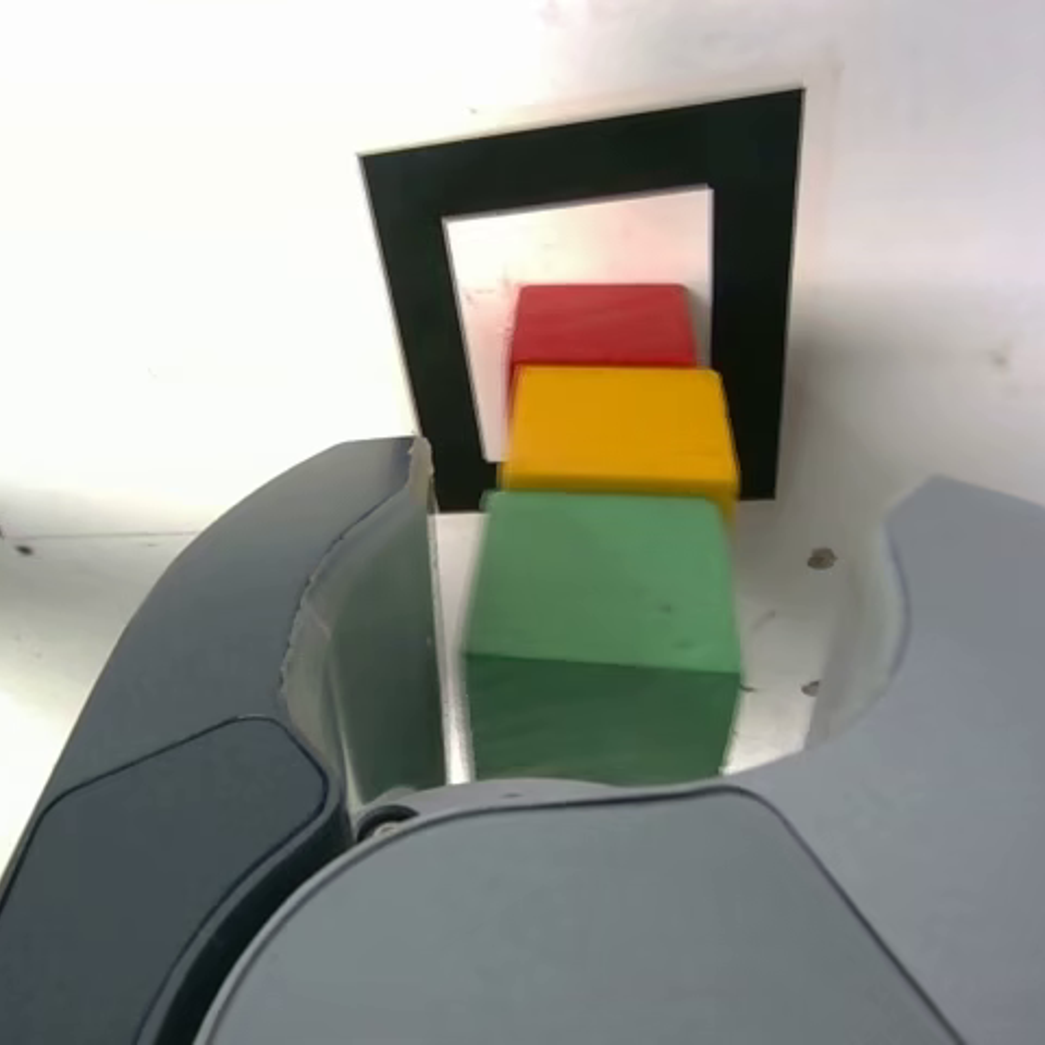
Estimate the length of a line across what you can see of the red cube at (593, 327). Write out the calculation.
Physical size ≈ 4.0 cm
Opposite edges: (513, 338), (688, 316)
Apparent size = √((688 − 513)² + (338 − 316)²) = 176 px
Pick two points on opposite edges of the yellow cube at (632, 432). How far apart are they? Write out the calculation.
Physical size ≈ 4.0 cm
Opposite edges: (512, 417), (732, 445)
Apparent size = √((732 − 512)² + (445 − 417)²) = 222 px
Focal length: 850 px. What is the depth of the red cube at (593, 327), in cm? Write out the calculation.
Distance = focal length × physical size / apparent size = 850 × 4.0 / 176 = 19.3 cm
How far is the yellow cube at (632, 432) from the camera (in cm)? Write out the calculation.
Distance = focal length × physical size / apparent size = 850 × 4.0 / 222 = 15.3 cm
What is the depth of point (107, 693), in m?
0.080
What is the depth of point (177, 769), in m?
0.072
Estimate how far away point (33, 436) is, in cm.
27.1
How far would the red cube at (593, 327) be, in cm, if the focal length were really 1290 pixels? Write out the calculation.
Distance = focal length × physical size / apparent size = 1290 × 4.0 / 176 = 29.3 cm
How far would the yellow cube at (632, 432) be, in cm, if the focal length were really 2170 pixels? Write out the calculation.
Distance = focal length × physical size / apparent size = 2170 × 4.0 / 222 = 39.1 cm
